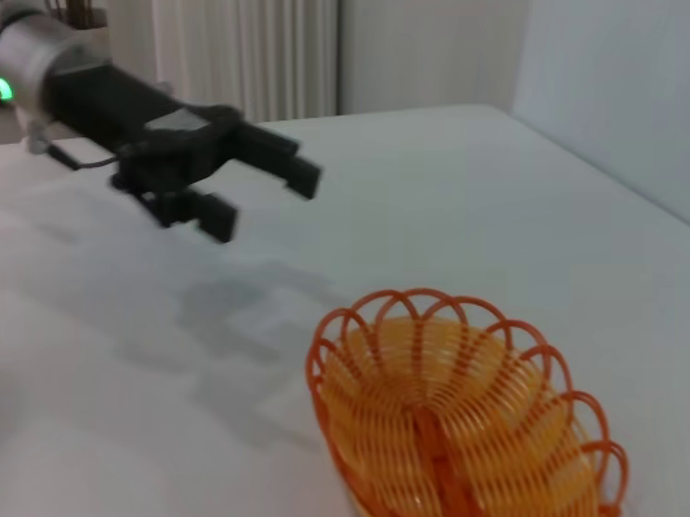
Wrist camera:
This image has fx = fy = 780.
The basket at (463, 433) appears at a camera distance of 392 mm.
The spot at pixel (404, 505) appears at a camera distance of 350 mm.
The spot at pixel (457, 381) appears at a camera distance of 421 mm.
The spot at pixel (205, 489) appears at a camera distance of 359 mm.
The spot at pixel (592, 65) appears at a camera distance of 701 mm.
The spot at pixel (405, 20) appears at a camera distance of 1152 mm.
